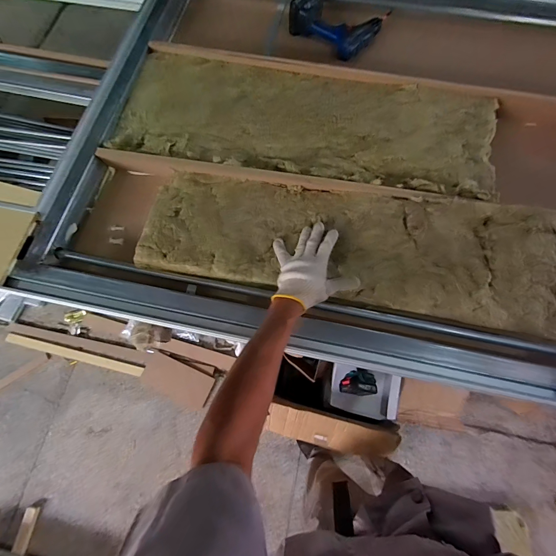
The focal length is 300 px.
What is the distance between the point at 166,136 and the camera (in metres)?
0.708

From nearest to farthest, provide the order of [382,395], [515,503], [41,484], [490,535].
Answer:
1. [490,535]
2. [382,395]
3. [515,503]
4. [41,484]

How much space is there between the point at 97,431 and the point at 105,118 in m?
1.393

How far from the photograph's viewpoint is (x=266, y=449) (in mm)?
1321

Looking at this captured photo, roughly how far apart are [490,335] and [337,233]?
1.144ft

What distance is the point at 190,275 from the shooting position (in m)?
0.616

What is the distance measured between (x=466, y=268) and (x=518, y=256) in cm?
9.9

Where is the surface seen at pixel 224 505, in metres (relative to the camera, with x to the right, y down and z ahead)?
(-0.042, 0.180, 0.235)

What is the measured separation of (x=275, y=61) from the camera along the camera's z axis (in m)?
0.769

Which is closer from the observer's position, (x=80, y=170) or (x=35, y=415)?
(x=80, y=170)

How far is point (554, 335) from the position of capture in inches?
20.99

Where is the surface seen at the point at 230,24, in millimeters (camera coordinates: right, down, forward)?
(-143, -774, 912)

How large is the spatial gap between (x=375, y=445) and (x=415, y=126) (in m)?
0.931

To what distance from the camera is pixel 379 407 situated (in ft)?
3.252

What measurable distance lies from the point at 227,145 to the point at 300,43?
44.1 cm

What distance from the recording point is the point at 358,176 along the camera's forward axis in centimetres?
65.2

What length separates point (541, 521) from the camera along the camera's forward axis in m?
1.215

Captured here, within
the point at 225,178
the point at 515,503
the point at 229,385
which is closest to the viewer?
the point at 229,385

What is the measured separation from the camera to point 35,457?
1.440 meters

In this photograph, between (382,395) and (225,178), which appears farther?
(382,395)

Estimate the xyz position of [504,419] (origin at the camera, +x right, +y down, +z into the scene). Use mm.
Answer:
(1072, 669, 1344)

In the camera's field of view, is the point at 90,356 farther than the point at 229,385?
Yes

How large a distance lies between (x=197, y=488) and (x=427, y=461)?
4.610 ft
